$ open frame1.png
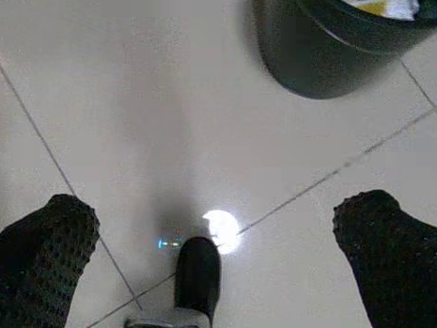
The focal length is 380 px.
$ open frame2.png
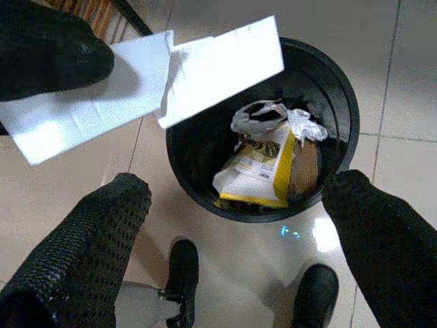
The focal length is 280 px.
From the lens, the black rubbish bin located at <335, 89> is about 0.36 m away.
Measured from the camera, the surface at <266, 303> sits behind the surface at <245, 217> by 0.21 m.
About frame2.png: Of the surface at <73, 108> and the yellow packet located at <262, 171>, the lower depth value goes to the surface at <73, 108>.
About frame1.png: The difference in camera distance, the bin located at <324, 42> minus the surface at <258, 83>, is -0.20 m.
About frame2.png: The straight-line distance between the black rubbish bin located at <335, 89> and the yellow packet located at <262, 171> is 0.16 m.
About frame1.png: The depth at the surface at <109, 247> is 0.60 m.
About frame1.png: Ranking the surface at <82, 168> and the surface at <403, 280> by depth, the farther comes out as the surface at <82, 168>.
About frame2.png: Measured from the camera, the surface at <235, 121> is 0.51 m away.
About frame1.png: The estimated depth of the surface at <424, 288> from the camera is 0.07 m.
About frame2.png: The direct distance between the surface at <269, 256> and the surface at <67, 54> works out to 0.56 m.
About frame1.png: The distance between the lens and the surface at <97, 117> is 0.62 m.
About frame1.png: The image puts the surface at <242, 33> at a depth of 0.66 m.
